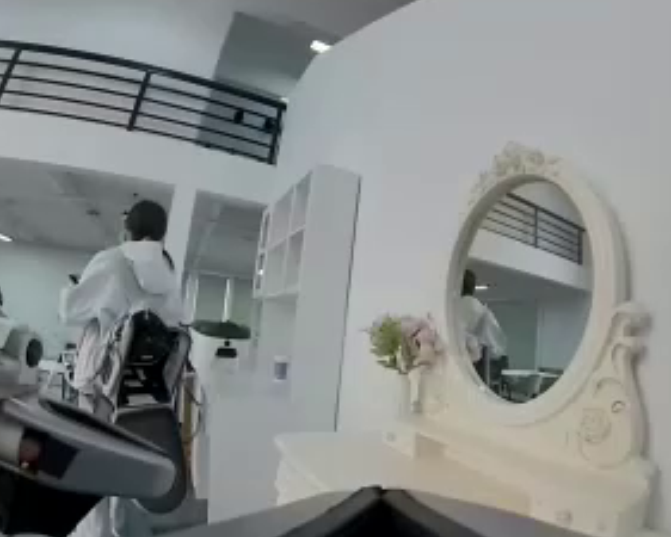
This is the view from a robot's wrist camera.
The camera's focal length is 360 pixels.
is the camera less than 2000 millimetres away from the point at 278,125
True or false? false
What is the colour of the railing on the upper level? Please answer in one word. Black
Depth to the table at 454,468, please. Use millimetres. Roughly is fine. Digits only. 754
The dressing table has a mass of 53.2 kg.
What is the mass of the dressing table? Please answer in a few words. 53.2 kg
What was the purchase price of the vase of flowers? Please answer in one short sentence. The purchase price cannot be determined from the photo.
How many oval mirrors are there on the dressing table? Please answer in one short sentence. There is one oval mirror.
